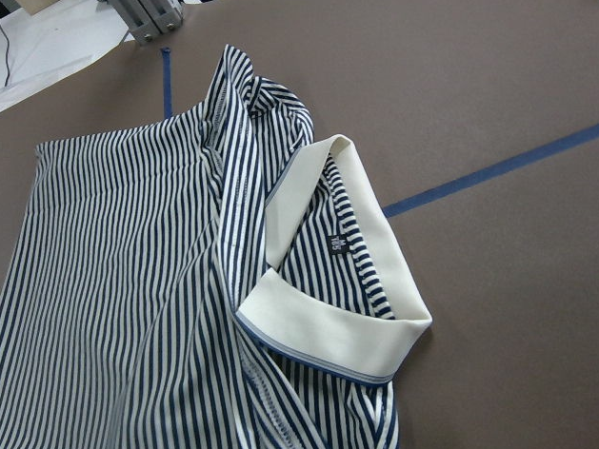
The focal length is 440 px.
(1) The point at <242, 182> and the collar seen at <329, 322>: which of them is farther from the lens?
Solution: the point at <242, 182>
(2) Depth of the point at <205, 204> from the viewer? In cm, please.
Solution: About 38.1 centimeters.
